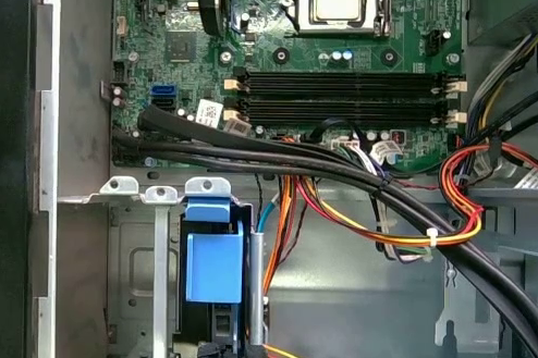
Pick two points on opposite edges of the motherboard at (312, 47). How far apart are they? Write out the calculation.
Actual span ≈ 24.4 cm
Opposite edges: (114, 47), (461, 47)
Apparent span = 461 - 114 = 347 px
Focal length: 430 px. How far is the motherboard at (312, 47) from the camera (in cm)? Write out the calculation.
Distance from the camera = focal length · actual span / apparent span = 430 · 24.4 / 347 = 30.2 cm
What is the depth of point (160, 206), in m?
0.168
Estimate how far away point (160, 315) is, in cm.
16.9
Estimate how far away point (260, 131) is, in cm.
29.6
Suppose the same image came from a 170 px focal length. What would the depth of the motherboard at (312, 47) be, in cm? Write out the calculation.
Distance from the camera = focal length · actual span / apparent span = 170 · 24.4 / 347 = 12.0 cm
